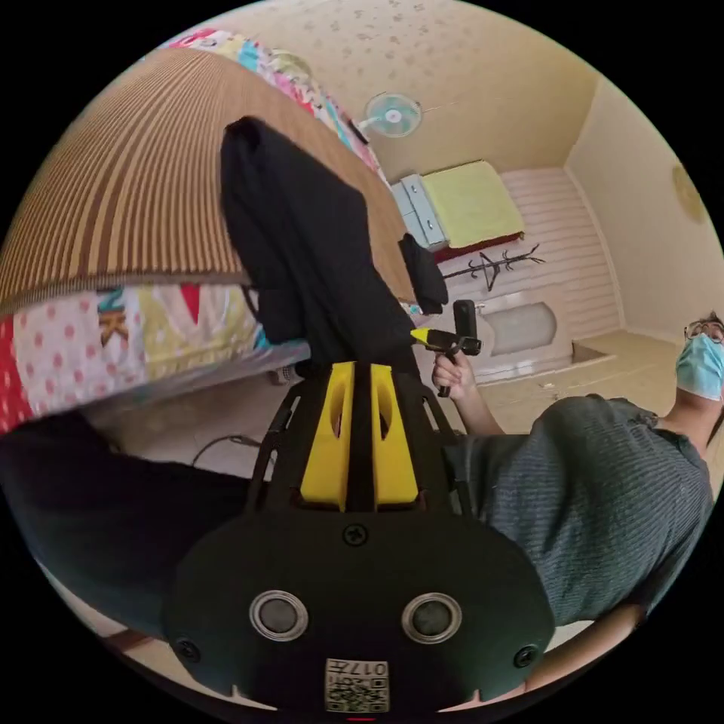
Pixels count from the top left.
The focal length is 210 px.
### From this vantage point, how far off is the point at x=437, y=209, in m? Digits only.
1.85

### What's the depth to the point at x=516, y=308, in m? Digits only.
2.09

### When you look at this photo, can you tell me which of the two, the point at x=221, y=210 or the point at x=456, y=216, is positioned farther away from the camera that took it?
point at x=456, y=216

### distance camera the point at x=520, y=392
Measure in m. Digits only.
1.26

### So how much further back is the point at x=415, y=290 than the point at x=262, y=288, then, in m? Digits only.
0.69

